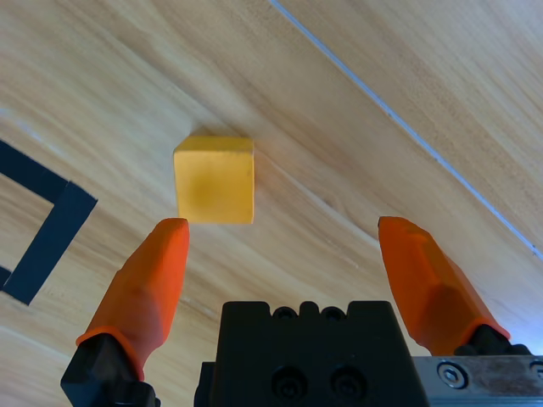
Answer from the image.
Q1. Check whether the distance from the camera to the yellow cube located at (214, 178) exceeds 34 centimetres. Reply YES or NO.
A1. NO

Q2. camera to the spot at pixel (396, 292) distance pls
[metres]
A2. I'd estimate 0.128 metres.

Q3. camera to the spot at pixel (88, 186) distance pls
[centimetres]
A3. About 20.4 centimetres from the camera.

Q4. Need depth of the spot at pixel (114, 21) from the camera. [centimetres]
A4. The spot at pixel (114, 21) sits about 17.2 centimetres away.

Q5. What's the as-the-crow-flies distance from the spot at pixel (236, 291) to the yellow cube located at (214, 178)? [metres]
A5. The distance is about 0.104 metres.

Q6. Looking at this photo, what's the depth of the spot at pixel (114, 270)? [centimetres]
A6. Around 22.7 centimetres.

